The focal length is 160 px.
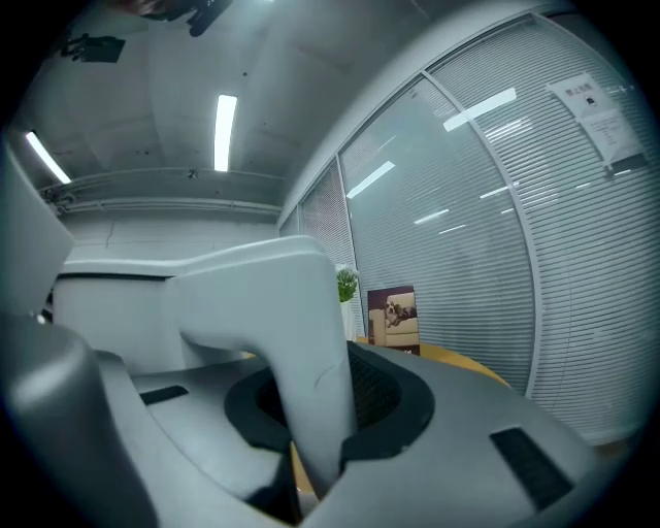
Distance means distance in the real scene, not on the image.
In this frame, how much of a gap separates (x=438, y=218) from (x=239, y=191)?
3630 millimetres

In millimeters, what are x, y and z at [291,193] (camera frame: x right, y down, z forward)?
(-719, -1268, 2576)

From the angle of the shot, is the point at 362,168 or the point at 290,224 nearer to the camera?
the point at 362,168

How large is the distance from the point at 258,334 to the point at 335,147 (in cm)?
193.6

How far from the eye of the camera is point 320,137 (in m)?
1.77

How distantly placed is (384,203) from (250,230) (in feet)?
9.75

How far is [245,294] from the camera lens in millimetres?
69

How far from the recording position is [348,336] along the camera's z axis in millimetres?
497

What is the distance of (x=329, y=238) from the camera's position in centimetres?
162.2

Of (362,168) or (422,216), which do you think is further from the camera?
(362,168)

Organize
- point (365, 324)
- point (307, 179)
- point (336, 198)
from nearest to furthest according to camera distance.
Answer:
point (365, 324) → point (336, 198) → point (307, 179)

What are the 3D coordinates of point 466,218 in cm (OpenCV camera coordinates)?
(65.3, -22.7, 60.1)

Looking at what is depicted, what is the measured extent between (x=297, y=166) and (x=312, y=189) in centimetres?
88.4

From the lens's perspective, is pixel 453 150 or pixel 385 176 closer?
pixel 453 150

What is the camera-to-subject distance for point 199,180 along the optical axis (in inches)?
95.33

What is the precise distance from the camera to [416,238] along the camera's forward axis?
2.770 feet

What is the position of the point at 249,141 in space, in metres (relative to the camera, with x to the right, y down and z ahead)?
(-1.494, -2.222, 2.185)

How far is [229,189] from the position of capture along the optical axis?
278.6cm

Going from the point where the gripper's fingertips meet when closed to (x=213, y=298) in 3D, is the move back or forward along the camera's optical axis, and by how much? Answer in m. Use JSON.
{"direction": "back", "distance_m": 0.038}

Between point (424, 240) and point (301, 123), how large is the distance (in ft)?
8.97

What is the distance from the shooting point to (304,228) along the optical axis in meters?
2.16

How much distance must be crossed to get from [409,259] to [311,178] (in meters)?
1.70

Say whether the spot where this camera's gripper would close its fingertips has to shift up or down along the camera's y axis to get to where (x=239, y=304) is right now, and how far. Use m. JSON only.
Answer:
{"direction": "up", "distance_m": 0.033}

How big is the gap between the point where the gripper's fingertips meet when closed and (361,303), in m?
1.18

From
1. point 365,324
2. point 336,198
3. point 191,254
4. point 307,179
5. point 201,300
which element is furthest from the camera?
point 191,254

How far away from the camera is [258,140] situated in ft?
7.27

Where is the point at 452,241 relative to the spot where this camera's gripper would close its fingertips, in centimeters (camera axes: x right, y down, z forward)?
(61.6, -17.0, 56.6)
